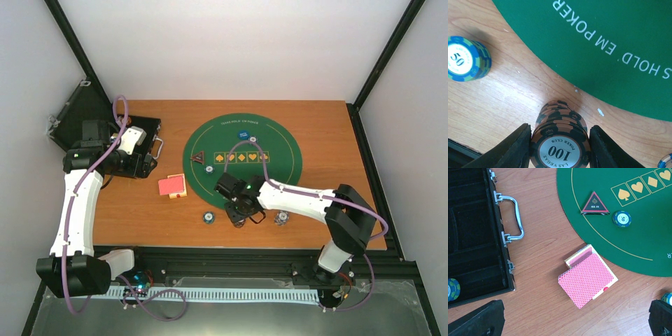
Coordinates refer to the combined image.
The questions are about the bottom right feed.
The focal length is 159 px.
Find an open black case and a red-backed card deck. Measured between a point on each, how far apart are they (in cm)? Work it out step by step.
Open black case: pixel (472, 228), depth ≈ 32.1 cm
Red-backed card deck: pixel (587, 278), depth ≈ 29.7 cm
Difference across the image ≈ 25.4 cm
Depth difference = 32.1 - 29.7 = 2.4 cm
Total distance = √(difference across the image² + depth difference²) = √(25.4² + 2.4²) = 25.5 cm
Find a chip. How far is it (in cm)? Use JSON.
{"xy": [622, 219], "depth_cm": 35.6}
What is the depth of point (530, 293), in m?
0.31
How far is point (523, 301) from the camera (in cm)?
30.8
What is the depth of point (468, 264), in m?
0.30
